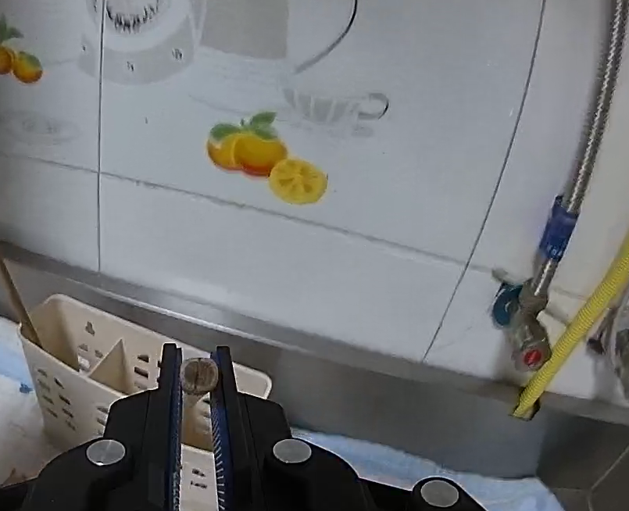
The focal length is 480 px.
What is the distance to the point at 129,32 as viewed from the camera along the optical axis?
1.085ft

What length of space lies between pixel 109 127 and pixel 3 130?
0.124 metres

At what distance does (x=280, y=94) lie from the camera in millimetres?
347

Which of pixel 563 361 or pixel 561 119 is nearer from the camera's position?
pixel 561 119

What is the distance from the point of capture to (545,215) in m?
0.366

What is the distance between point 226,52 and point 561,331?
0.384m

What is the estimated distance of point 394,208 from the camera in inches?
15.03

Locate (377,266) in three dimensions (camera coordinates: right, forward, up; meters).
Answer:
(0.054, 0.410, -0.009)

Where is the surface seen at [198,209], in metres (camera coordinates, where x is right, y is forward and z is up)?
(-0.099, 0.405, 0.040)

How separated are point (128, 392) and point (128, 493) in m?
0.365

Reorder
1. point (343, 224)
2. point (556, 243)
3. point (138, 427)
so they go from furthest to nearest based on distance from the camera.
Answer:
1. point (343, 224)
2. point (556, 243)
3. point (138, 427)

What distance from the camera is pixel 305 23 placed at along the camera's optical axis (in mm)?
318

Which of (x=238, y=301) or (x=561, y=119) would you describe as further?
(x=238, y=301)

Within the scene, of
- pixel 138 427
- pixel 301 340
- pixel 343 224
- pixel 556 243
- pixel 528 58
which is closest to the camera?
pixel 138 427

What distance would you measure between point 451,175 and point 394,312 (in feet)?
0.445

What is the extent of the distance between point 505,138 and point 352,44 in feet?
0.444

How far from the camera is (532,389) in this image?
1.424ft

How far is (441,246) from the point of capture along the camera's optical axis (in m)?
0.393

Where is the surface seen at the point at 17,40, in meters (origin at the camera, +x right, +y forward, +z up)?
(-0.254, 0.337, 0.196)

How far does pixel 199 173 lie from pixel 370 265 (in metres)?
0.164

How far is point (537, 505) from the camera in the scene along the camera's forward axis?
42.7 centimetres

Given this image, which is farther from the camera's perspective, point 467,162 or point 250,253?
point 250,253

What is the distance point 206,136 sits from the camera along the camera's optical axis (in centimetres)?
37.0
